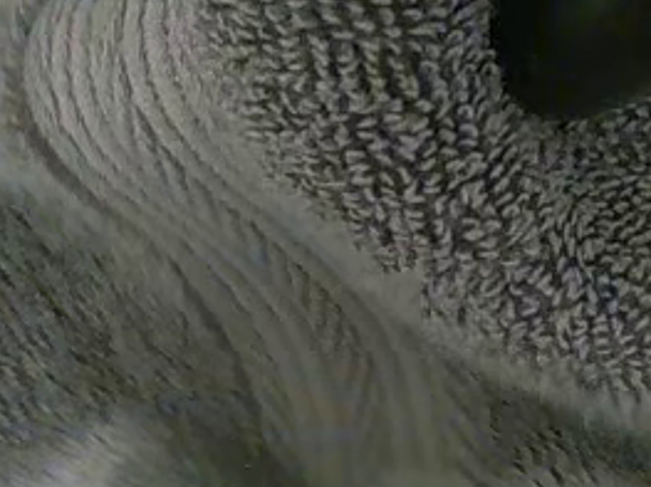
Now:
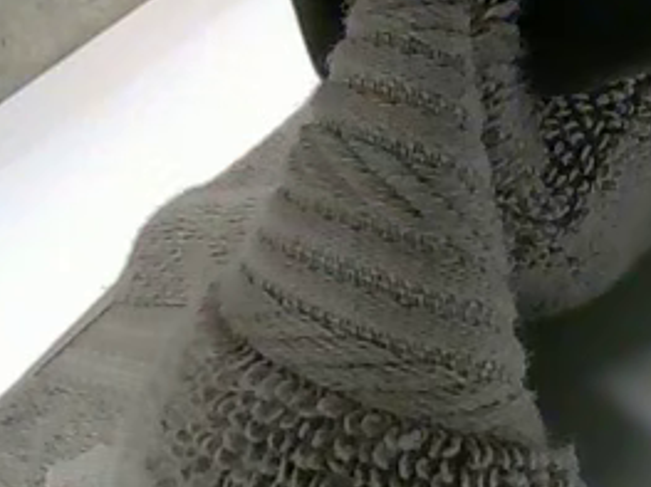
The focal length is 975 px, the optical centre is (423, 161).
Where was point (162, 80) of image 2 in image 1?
out of view
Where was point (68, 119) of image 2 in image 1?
out of view
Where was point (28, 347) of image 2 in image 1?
out of view
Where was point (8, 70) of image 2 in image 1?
out of view
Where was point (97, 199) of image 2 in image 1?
out of view
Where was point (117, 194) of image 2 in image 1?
out of view
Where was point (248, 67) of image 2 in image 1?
out of view
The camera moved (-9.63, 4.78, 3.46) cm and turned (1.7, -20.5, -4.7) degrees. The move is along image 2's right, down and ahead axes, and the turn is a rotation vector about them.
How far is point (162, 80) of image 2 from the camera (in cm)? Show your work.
Same point in image 1: out of view, so can't triangulate
Estimated depth ≈ 55.2 cm
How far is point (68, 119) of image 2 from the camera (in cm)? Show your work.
Same point in image 1: out of view, so can't triangulate
Estimated depth ≈ 56.8 cm
